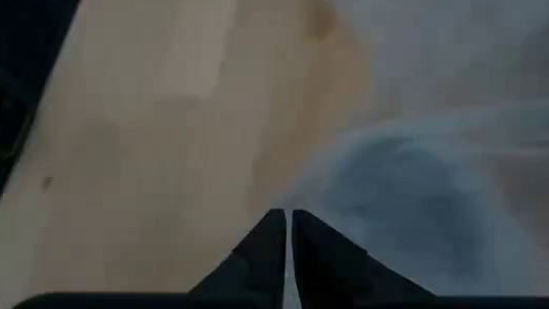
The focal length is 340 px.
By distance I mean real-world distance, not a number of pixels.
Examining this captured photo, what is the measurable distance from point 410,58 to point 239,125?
16.8 cm

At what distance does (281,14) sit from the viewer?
29.6 cm

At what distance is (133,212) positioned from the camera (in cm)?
22.4

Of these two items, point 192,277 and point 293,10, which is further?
point 293,10

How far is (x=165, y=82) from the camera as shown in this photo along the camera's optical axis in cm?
25.6

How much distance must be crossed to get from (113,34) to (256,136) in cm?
13.8

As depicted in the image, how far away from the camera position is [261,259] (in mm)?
69

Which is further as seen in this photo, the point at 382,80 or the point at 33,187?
the point at 382,80

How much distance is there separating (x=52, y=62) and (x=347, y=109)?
0.230m

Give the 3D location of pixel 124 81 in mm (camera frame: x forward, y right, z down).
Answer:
(250, -113, -55)

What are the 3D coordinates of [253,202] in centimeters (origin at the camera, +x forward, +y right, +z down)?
(24.4, -1.5, 3.5)

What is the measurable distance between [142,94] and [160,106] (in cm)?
1.7

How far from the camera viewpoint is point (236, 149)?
253 millimetres

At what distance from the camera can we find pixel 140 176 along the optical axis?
0.232 metres

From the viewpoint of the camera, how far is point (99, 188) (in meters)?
0.224

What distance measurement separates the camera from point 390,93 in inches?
11.57

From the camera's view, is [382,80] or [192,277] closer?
[192,277]

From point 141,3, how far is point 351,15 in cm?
18.2

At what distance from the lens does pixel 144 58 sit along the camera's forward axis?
0.846 ft

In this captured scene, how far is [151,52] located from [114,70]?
3.2 cm

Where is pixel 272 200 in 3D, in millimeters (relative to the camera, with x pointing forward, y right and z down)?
(247, -2, 34)
